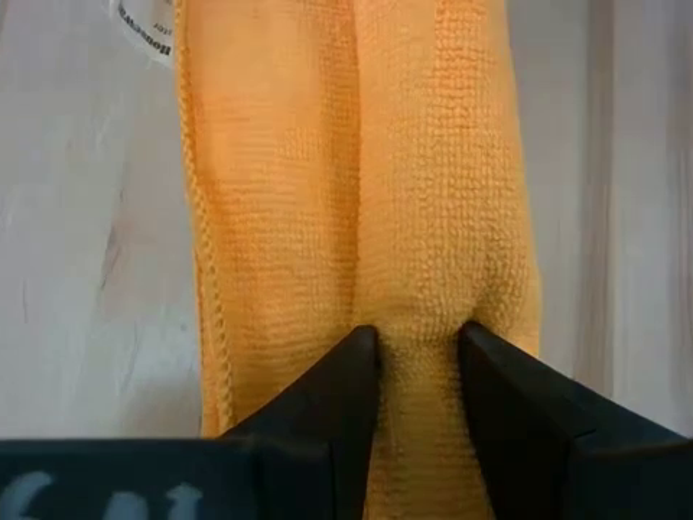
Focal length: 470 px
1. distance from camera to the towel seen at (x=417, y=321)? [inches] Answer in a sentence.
From where the picture was taken, the towel seen at (x=417, y=321) is about 3.9 inches away.
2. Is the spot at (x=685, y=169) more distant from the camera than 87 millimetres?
yep
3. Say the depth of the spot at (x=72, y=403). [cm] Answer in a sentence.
The spot at (x=72, y=403) has a depth from the camera of 12.0 centimetres.
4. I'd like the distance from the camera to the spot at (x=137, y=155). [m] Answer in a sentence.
The distance between the lens and the spot at (x=137, y=155) is 0.130 metres.
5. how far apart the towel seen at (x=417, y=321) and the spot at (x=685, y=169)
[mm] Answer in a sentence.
The vector from the towel seen at (x=417, y=321) to the spot at (x=685, y=169) has a length of 92 millimetres.
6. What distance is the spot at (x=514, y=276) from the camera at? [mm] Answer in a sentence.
Relative to the camera, the spot at (x=514, y=276) sits at a depth of 101 millimetres.
